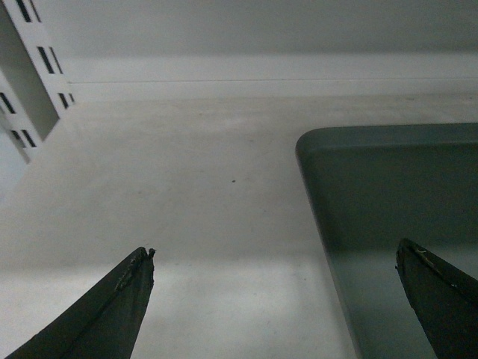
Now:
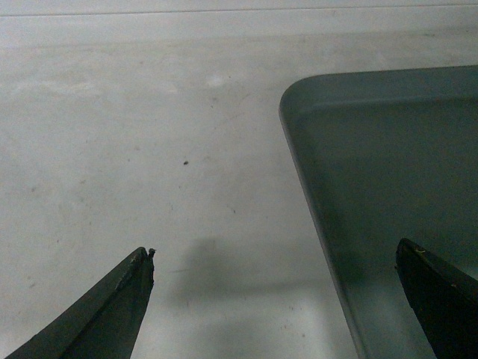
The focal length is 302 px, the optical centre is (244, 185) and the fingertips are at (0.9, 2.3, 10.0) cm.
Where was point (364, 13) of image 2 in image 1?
[360, 83]
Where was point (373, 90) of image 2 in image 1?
[362, 139]
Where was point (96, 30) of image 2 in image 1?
[169, 91]
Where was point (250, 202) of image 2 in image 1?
[275, 206]
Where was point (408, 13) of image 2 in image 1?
[394, 83]
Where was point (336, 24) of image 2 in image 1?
[339, 90]
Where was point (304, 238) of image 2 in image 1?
[309, 229]
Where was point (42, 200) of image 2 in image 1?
[145, 199]
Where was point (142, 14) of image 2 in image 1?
[200, 82]
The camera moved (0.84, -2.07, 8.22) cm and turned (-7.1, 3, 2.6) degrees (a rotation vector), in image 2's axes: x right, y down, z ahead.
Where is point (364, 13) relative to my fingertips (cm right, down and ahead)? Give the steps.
Same point in image 1: (360, 83)
Lens distortion: small
With the camera's turn undone = (360, 83) rotated by (7.1, -3, -2.6) degrees = (342, 37)
Disparity in y = 37 − 13 = 24 px
Pixels from centre = 37 − 185 = -148 px
Depth = (focal length × move down − pixels from centre × move ahead) / disparity = (302 × (-2.07) − (-148) × 8.22) / 24 = (-625.14 − (-1216.56)) / 24 = 591.42 / 24 = 24.6 cm
Right of the camera ≈ 9.9 cm
Down from the camera ≈ -14.2 cm
From the fingertips = (right, down, depth) − fingertips = (9.9, -14.2, 24.6) − (0.9, 2.3, 10.0) = (9.0, -16.5, 14.6) cm
Between the fingers? no
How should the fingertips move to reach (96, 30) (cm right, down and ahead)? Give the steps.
Same point in image 1: (169, 91)
Lens distortion: small
With the camera's turn undone = (169, 91) rotated by (7.1, -3, -2.6) degrees = (143, 50)
Disparity in x = 143 − 96 = 47 px
Pixels from centre = 143 − 244 = -101 px
Depth = (focal length × move right − pixels from centre × move ahead) / disparity = (302 × 0.84 − (-101) × 8.22) / 47 = (253.68 − (-830.22)) / 47 = 1083.9 / 47 = 23.1 cm
Right of the camera = (x − centre x) × depth / focal length = (96 − 244) × 23.1 / 302 = -11.3 cm
Down from the camera = (y − centre y) × depth / focal length = (30 − 185) × 23.1 / 302 = -11.9 cm
From the fingertips = (right, down, depth) − fingertips = (-11.3, -11.9, 23.1) − (0.9, 2.3, 10.0) = (-12.2, -14.2, 13.1) cm
Between the fingers? no
